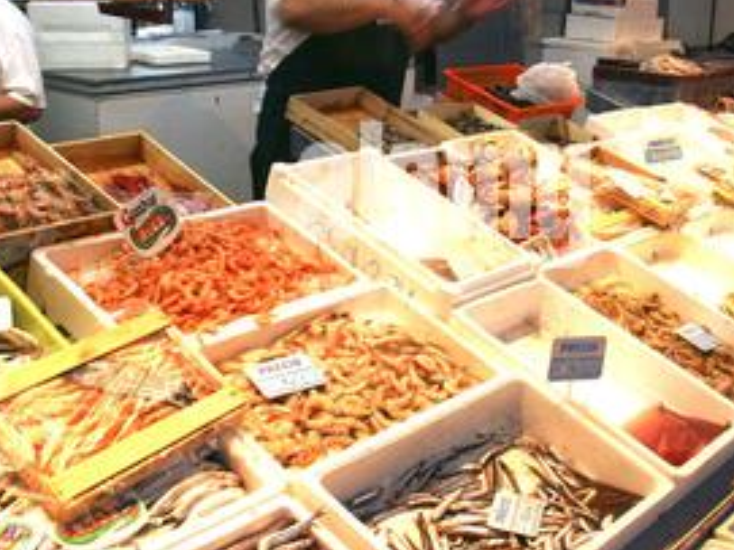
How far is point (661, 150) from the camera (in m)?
3.682
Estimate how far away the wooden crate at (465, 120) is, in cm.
362.6
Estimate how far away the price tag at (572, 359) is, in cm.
207.2
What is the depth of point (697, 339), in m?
2.574
